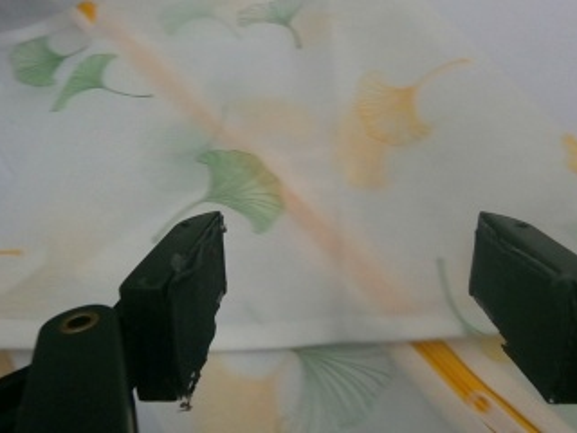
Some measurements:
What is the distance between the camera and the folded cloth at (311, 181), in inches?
7.5 inches

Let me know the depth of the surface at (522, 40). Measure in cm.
25.4 centimetres

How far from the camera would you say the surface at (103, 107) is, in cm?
23.6 centimetres

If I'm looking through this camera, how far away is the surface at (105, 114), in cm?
23.3 centimetres

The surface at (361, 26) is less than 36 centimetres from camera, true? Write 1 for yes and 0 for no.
1

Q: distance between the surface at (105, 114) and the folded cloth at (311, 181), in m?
0.131 metres

